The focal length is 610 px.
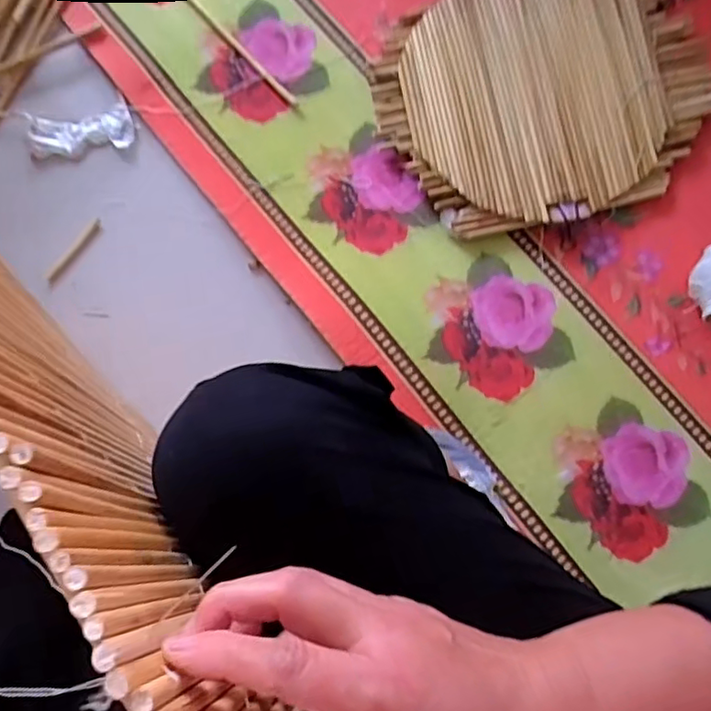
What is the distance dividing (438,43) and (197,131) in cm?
32.3

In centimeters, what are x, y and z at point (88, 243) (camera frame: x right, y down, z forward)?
(-33.4, -14.0, 75.5)

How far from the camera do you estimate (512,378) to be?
0.715 meters

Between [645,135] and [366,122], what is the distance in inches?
13.21

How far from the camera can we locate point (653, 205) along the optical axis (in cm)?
76.3

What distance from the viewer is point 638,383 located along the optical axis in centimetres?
72.1

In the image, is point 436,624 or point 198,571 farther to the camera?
point 198,571

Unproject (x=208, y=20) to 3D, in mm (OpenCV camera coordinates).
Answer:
(-192, -436, 806)

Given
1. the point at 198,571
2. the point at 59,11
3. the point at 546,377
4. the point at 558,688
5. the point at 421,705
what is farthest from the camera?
the point at 59,11

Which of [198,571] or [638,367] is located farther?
[638,367]

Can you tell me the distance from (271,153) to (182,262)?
17.7 cm

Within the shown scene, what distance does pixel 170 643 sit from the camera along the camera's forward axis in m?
0.207

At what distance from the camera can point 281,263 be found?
0.739 m

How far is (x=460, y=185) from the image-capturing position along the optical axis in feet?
2.460

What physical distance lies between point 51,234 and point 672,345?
75.9cm

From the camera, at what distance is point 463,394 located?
711 millimetres

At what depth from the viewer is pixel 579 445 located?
2.324 feet

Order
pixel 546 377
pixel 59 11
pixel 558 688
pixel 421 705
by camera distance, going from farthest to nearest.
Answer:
pixel 59 11, pixel 546 377, pixel 558 688, pixel 421 705

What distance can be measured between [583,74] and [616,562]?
579 mm

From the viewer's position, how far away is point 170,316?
2.463 ft

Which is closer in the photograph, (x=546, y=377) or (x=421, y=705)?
(x=421, y=705)

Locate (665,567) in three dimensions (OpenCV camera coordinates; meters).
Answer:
(0.338, 0.232, 0.678)
